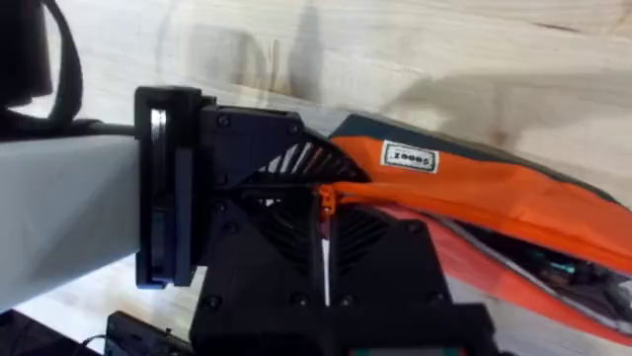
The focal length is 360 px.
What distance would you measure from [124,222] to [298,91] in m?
0.201

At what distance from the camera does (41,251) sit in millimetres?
128

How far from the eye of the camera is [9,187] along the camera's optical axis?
0.378ft

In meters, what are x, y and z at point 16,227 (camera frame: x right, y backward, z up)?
(-0.100, -0.119, -0.018)

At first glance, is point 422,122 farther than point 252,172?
Yes

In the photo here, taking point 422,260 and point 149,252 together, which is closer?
point 422,260

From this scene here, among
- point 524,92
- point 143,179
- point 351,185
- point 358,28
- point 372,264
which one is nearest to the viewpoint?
point 372,264

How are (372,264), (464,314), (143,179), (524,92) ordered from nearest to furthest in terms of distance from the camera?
1. (464,314)
2. (372,264)
3. (143,179)
4. (524,92)

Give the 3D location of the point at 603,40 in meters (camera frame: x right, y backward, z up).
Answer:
(0.200, -0.254, 0.094)

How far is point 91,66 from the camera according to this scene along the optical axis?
1.289 feet

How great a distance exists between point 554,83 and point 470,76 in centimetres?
5.8

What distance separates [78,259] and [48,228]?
0.064 feet

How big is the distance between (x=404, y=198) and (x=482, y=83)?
5.63 inches

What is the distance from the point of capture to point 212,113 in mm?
177

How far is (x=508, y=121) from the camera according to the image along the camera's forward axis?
278 mm

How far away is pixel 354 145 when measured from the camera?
232mm

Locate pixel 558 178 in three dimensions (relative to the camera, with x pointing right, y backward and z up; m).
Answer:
(0.179, -0.271, -0.004)

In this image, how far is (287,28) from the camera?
1.057ft

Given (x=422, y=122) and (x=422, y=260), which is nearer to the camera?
(x=422, y=260)

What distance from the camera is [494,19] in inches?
10.74

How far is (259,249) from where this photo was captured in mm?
137

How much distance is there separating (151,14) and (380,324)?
1.244 feet

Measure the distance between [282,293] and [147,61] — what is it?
339 millimetres
